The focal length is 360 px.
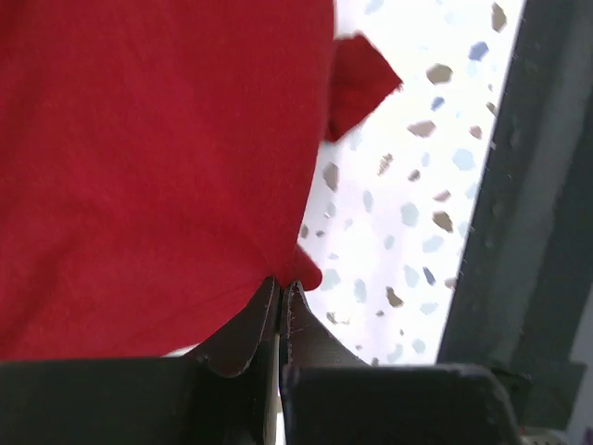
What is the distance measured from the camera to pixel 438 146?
27.4cm

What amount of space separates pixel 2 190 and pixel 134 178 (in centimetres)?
9.9

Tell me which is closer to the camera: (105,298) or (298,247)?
(298,247)

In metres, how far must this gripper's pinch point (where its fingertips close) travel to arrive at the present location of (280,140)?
0.121

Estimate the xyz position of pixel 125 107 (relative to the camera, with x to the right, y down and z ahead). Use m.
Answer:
(-0.123, -0.082, 0.249)

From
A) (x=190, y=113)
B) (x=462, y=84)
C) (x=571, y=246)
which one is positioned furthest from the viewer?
(x=571, y=246)

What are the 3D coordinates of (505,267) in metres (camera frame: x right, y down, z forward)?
(0.165, 0.034, 0.291)

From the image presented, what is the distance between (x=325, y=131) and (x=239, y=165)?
0.225 ft

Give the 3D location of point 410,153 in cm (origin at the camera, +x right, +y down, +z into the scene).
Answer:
(8.2, -5.5, 27.5)

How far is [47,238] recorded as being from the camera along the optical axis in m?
0.264

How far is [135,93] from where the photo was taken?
0.246m

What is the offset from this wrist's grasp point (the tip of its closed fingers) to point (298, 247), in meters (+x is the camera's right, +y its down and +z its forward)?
(0.006, -0.013, 0.044)

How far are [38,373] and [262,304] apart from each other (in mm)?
78

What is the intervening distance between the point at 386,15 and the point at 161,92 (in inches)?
6.61

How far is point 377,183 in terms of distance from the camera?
0.278 metres

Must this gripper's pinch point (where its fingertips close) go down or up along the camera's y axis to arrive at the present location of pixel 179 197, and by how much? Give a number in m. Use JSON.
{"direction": "up", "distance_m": 0.045}

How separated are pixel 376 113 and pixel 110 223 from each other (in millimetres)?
212

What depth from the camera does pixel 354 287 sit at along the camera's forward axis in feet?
0.963

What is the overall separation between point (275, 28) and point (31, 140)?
190 mm

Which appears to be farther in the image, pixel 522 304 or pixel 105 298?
pixel 522 304

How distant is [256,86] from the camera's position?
236 mm

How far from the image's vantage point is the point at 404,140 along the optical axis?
273 mm

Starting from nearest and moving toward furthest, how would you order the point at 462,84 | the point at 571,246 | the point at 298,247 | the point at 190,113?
the point at 298,247 < the point at 190,113 < the point at 462,84 < the point at 571,246

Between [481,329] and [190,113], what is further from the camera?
[481,329]

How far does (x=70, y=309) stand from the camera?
27.2cm

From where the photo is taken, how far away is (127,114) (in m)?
0.249

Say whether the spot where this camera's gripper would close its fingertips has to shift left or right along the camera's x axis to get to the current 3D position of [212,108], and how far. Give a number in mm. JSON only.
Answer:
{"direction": "left", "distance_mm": 52}
